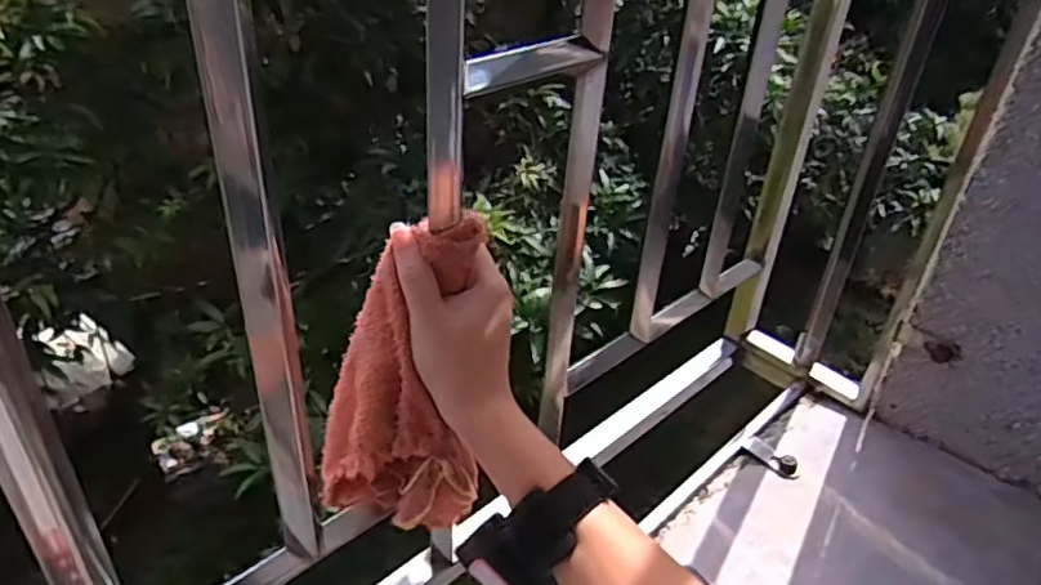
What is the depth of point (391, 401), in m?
0.401
